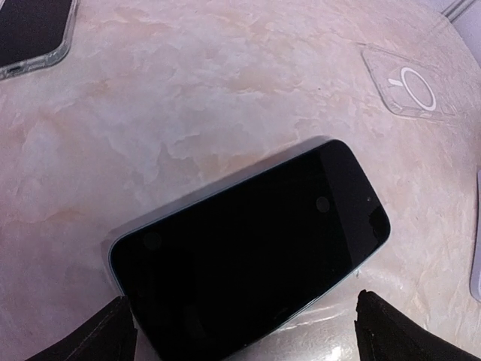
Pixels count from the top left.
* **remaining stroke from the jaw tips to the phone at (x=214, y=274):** 21 mm
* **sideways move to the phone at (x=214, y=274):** left 13 mm
